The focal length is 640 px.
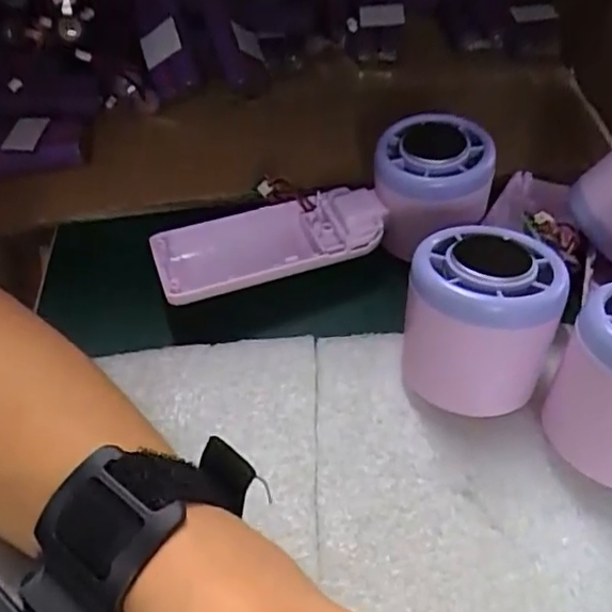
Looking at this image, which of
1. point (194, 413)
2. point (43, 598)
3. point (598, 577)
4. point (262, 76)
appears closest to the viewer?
point (43, 598)

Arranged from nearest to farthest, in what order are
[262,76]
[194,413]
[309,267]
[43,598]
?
1. [43,598]
2. [194,413]
3. [309,267]
4. [262,76]

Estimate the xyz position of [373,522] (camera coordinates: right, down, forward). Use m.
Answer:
(0.024, 0.078, 0.231)

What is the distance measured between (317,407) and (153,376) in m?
0.072

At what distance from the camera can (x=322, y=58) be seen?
46.5cm

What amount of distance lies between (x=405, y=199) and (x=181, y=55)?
0.626 ft

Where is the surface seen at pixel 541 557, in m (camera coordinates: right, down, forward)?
(0.081, 0.086, 0.221)

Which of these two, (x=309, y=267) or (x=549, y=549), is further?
(x=309, y=267)

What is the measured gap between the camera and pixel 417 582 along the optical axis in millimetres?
217

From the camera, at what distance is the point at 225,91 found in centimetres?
41.6

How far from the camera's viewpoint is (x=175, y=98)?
1.387 ft

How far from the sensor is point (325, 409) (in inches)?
10.31

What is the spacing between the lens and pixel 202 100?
1.374 ft

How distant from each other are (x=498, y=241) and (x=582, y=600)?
0.127 m

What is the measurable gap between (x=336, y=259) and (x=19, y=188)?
0.631 feet

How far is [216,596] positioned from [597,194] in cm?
23.7

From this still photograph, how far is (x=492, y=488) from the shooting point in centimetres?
23.7

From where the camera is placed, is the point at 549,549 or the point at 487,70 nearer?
the point at 549,549

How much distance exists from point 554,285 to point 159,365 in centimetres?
16.4

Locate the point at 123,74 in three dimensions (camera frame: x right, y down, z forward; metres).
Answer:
(-0.109, -0.138, 0.382)

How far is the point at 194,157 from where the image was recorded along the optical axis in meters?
0.452

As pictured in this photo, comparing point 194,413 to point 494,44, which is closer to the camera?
point 194,413

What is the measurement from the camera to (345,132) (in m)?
0.473
